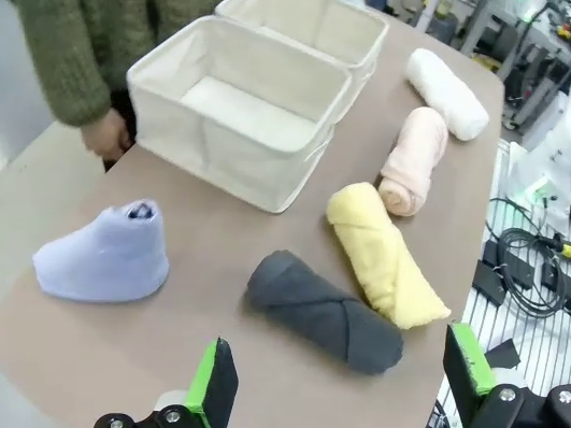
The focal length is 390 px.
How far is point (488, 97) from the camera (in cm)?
88.6
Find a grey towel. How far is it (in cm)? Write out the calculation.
Position in the image: (284, 289)
Opposite edges: (256, 269), (396, 363)
Span in the image = sqrt((396 - 256)^2 + (363 - 269)^2) = 169 px
True span ≈ 20.8 cm
Depth = focal length * true span / span in the image = 390 * 20.8 / 169 = 48.0 cm
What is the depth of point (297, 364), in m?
0.49
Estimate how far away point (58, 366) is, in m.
0.41
